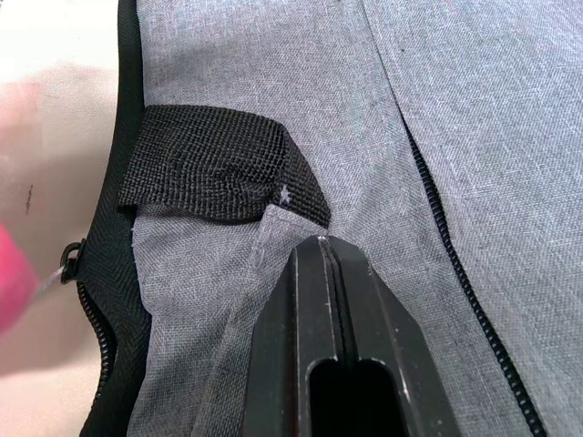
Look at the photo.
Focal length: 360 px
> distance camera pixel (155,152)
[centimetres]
Approximately 10.8 cm
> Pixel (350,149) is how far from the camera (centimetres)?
Approximately 11.0 cm
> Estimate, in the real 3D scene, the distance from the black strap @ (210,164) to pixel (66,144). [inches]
Approximately 2.3 in
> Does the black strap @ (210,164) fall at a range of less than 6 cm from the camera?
No
